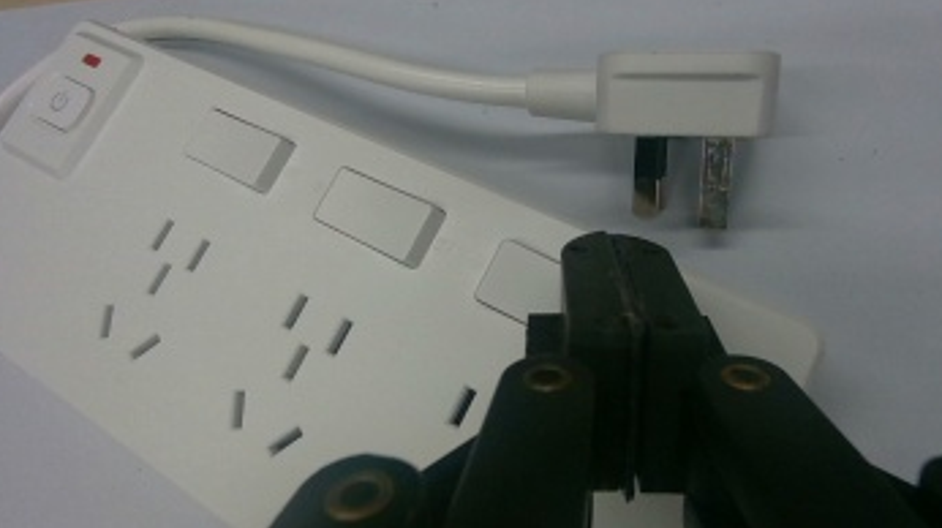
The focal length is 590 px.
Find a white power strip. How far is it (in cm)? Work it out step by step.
Pixel: (262, 289)
Edges: (166, 474), (320, 120)
Span in the image = √((320 - 166)² + (474 - 120)²) = 386 px
Actual span ≈ 8.4 cm
Depth = focal length × actual span / span in the image = 590 × 8.4 / 386 = 12.8 cm
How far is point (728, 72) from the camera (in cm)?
10.8
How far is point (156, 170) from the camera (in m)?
0.14
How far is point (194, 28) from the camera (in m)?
0.17
